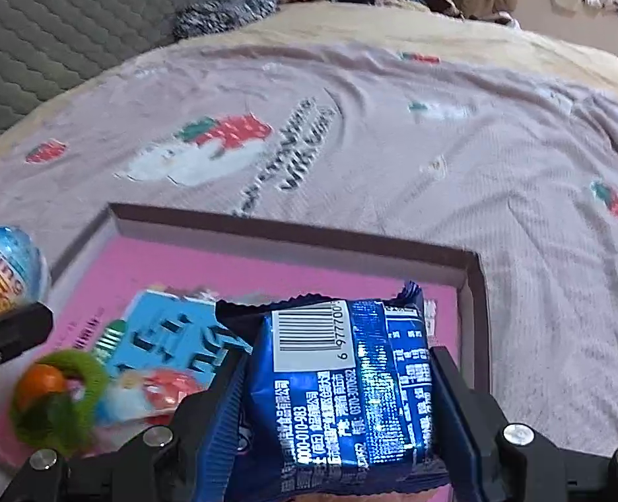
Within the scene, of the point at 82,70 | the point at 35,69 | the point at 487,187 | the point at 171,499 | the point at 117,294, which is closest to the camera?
the point at 171,499

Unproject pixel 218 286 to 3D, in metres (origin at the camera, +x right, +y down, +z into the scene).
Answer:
(-0.065, 0.026, 0.284)

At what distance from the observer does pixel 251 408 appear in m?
0.10

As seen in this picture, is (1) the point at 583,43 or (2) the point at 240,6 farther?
(1) the point at 583,43

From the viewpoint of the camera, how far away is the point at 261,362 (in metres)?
0.10

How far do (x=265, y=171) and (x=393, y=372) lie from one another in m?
0.32

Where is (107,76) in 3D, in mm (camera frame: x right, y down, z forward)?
(-404, -341, 678)

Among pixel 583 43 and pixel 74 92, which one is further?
pixel 583 43

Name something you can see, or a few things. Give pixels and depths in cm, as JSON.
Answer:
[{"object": "blue snack packet", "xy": [351, 393], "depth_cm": 9.8}, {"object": "orange ball", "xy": [41, 383], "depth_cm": 18.7}]

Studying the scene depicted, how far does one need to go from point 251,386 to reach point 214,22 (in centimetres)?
117.4

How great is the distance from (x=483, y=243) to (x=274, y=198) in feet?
0.61

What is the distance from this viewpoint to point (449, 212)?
13.22 inches

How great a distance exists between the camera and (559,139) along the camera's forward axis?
1.390 ft

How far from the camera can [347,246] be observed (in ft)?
0.94

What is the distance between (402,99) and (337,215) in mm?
266

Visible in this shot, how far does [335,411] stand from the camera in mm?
94

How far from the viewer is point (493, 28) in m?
1.08

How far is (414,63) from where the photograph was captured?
62.0cm
